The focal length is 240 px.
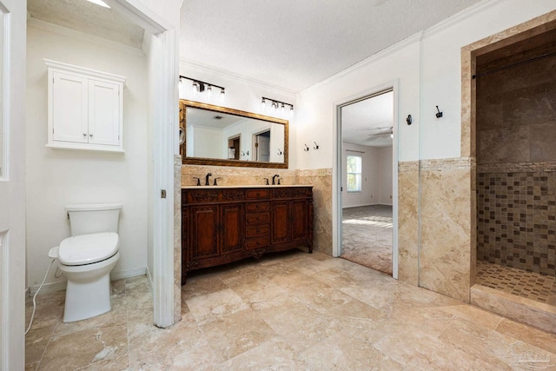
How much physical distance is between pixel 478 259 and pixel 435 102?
1.94 meters

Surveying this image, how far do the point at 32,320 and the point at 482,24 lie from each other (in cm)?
400

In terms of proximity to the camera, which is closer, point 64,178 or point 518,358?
point 518,358

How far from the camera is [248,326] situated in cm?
163

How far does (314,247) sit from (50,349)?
2739mm

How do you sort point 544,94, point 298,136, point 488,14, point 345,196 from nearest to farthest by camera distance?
1. point 488,14
2. point 544,94
3. point 298,136
4. point 345,196

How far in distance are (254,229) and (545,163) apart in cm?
298

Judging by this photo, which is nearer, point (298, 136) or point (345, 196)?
point (298, 136)

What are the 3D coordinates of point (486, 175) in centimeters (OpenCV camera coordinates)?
(236, -12, 270)

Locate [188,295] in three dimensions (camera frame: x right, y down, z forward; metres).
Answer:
(-0.77, 0.96, 2.06)

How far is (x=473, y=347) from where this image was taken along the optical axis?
1417 millimetres

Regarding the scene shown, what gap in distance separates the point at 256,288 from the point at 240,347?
2.56ft

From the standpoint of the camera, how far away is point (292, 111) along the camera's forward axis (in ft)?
12.0

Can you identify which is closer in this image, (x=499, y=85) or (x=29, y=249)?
(x=29, y=249)

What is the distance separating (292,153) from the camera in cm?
369

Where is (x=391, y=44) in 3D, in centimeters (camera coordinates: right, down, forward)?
(116, -144, 244)

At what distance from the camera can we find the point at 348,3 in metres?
1.85

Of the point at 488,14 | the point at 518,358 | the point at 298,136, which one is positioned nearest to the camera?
the point at 518,358

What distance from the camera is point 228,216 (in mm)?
2549

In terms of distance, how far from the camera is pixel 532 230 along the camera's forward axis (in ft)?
7.88

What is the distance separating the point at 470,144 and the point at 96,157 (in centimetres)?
333

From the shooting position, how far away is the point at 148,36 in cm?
210

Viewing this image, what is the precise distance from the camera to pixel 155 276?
165cm
